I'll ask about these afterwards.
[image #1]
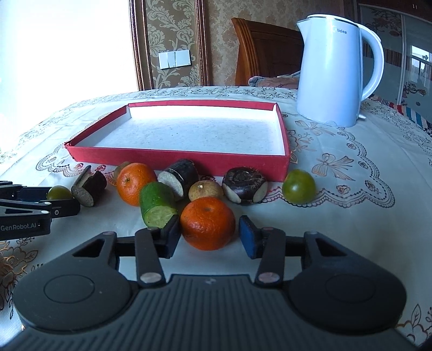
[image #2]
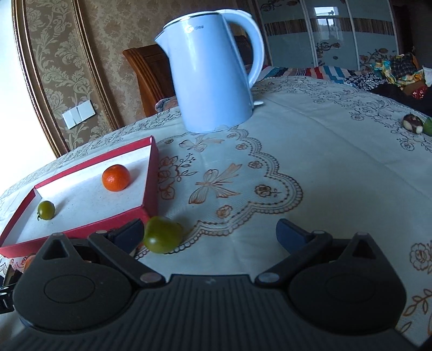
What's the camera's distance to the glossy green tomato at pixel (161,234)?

15.6 cm.

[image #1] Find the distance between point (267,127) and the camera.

32.7 cm.

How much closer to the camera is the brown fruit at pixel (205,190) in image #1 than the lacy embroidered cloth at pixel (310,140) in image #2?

8.7 cm.

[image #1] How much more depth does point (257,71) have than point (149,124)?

74.9 cm.

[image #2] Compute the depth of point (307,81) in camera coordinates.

55.7 cm.

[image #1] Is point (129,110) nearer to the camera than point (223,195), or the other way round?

Point (223,195).

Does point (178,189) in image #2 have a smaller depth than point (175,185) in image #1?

No.

